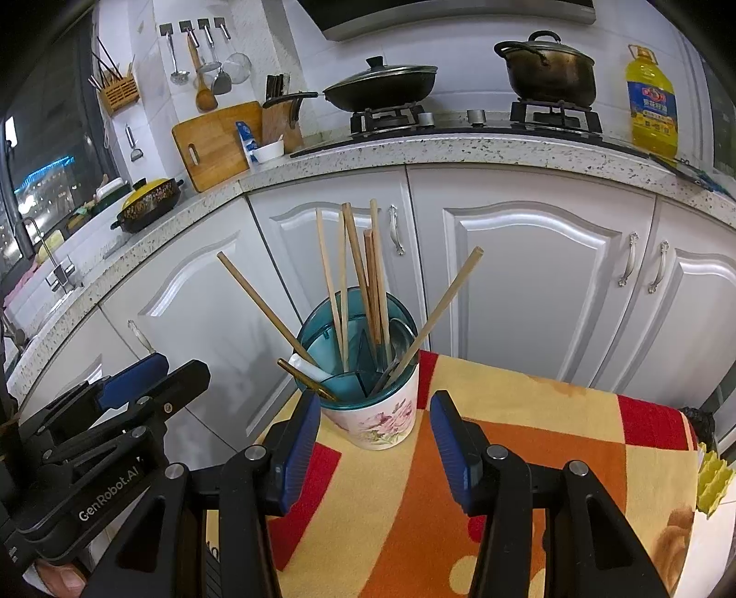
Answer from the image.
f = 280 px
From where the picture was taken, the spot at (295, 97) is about 620 mm away.
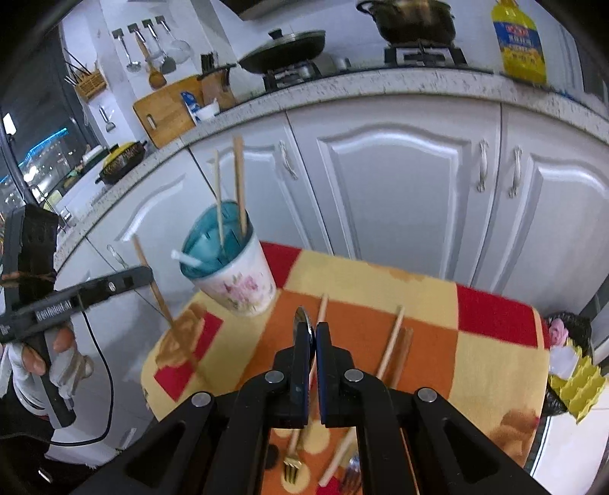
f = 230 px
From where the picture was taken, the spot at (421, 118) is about 319 mm away.
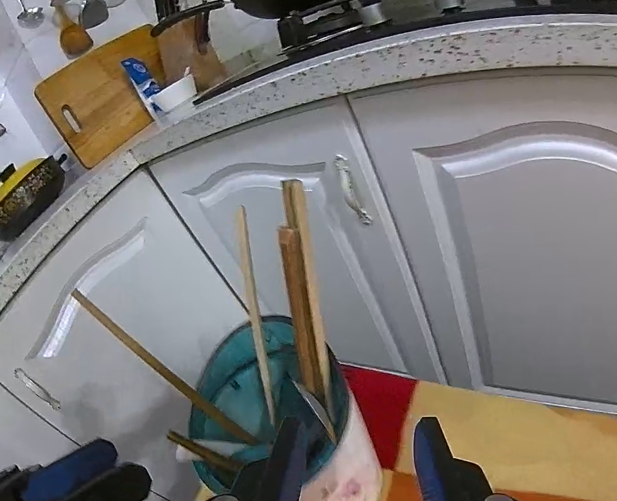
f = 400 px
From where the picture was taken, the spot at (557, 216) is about 394 mm away.
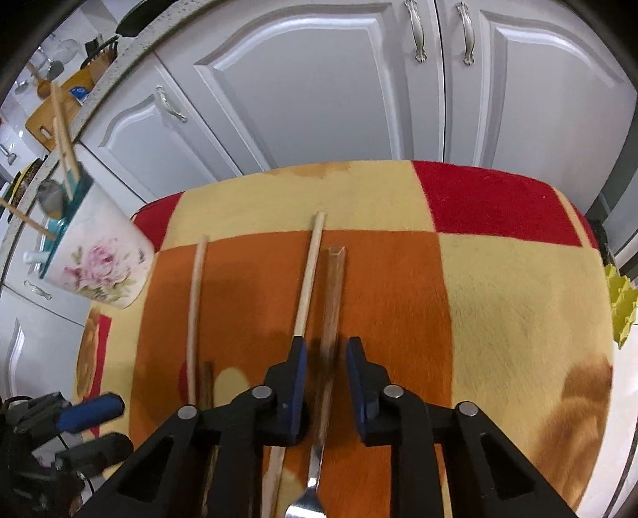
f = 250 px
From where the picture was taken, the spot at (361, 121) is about 358 mm away.
